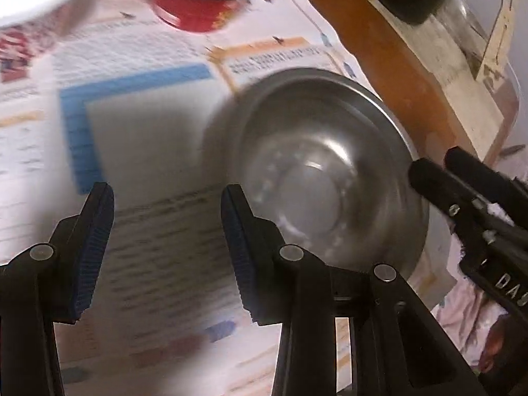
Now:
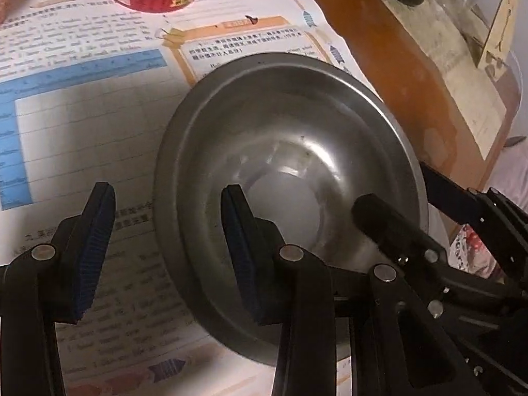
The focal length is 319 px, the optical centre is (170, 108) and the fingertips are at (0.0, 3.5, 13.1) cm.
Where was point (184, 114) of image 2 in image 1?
[231, 118]
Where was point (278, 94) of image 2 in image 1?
[303, 101]
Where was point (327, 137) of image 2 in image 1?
[344, 137]
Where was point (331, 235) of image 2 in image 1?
[349, 220]
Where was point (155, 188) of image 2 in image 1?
[210, 177]
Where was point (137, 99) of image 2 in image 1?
[191, 105]
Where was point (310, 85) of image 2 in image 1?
[330, 93]
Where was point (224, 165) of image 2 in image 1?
[262, 159]
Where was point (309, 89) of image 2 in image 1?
[329, 97]
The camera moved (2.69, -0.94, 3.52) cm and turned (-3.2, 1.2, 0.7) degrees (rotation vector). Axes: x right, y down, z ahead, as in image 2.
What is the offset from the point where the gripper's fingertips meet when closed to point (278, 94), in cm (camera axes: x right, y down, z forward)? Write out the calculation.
In image 1: (303, 101)
Lens distortion: too large to triangulate
Depth ~ 15.6 cm
Right of the camera ~ 5.5 cm
Down from the camera ~ -0.7 cm
From the fingertips = (right, down, depth) - fingertips = (5.5, -0.7, 15.6) - (0.0, 3.5, 13.1) = (5.5, -4.2, 2.5) cm
Would the fingertips close on that exact spot? no
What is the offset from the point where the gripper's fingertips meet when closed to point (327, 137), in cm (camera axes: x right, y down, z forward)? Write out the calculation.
In image 1: (344, 137)
Lens distortion: large, but it has little effect on this depth
Corrected for the turn = (344, 137) rotated by (3.2, -1.2, -0.7) degrees = (335, 117)
Parallax in y = 117 - 137 = -20 px
Pixels from centre = 117 - 108 = 9 px
Depth = (focal length * move down - pixels from centre * move ahead) / parallax = (319 * (-0.94) - 9 * 3.52) / (-20) = (-299.86 - 31.68) / (-20) = -331.54 / (-20) = 16.6 cm
Right of the camera ~ 9.0 cm
Down from the camera ~ 1.6 cm
From the fingertips = (right, down, depth) - fingertips = (9.0, 1.6, 16.6) - (0.0, 3.5, 13.1) = (9.0, -1.9, 3.5) cm
Would the fingertips close on that exact spot? no
